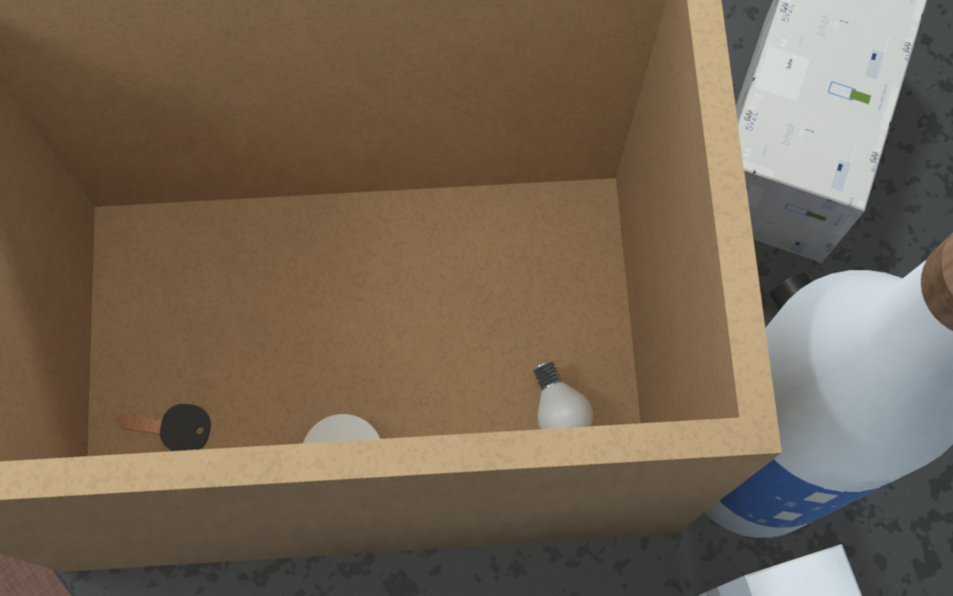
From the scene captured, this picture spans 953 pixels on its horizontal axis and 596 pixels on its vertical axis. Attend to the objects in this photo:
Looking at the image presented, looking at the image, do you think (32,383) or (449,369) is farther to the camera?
(449,369)

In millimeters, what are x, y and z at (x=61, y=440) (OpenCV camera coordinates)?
(-192, 66, 590)

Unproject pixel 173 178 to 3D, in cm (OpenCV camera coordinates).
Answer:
(-15.2, -6.0, 64.0)

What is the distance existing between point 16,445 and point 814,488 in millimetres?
323

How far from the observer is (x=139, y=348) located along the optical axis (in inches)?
25.47

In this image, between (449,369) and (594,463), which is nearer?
(594,463)

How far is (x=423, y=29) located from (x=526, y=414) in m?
0.214

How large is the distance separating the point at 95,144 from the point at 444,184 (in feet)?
0.583

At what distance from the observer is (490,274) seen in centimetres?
66.0

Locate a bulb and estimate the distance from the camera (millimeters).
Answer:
(560, 401), 614 millimeters

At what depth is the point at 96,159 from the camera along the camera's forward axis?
0.613 metres

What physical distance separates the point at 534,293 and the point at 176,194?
0.630 feet

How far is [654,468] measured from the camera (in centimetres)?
42.8

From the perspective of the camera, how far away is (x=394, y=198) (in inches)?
26.46

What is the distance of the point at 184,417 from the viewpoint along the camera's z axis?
0.633m

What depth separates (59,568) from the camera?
1.983 feet

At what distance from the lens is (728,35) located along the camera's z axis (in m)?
0.705
